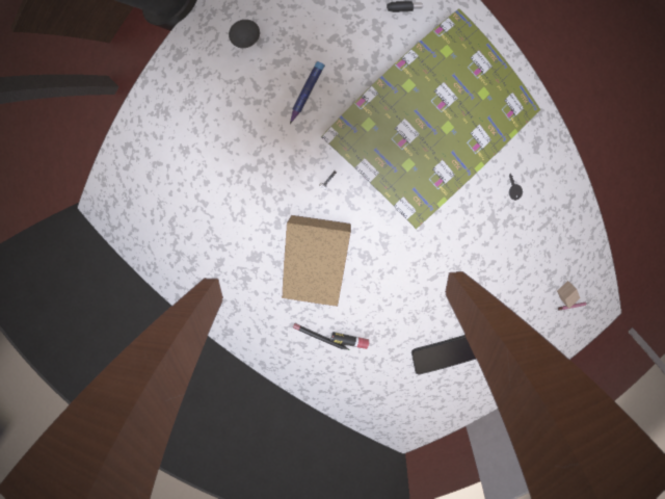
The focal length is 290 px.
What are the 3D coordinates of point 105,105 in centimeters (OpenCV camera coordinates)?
(-127.9, -81.1, 113.6)

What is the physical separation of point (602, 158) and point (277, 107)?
1.83m

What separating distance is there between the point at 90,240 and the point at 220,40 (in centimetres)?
41.1

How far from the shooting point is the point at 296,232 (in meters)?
0.37

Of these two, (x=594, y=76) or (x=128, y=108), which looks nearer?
(x=128, y=108)

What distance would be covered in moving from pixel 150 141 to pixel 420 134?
384 mm

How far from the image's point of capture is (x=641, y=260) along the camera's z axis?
133.4 cm

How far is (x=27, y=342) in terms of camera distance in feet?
0.71

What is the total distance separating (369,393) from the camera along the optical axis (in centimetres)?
55.4

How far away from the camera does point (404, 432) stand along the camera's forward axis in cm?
62.6

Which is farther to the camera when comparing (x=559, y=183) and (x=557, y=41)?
(x=557, y=41)

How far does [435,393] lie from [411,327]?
21.4cm

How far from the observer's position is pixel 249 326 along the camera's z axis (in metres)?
0.49

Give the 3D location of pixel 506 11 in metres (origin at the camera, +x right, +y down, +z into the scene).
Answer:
(0.825, -1.126, 0.866)

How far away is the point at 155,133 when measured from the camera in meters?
0.35

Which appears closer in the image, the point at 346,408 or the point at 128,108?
the point at 128,108

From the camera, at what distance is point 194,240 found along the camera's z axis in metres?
0.42

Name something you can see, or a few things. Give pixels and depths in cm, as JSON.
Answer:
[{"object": "ball", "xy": [244, 33], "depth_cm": 26.5}, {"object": "marker", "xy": [307, 89], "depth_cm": 31.6}, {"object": "key", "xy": [514, 189], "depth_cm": 35.8}, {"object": "box", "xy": [315, 259], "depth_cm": 38.8}, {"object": "book", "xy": [433, 119], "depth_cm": 30.4}, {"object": "battery", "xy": [349, 340], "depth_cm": 46.9}]
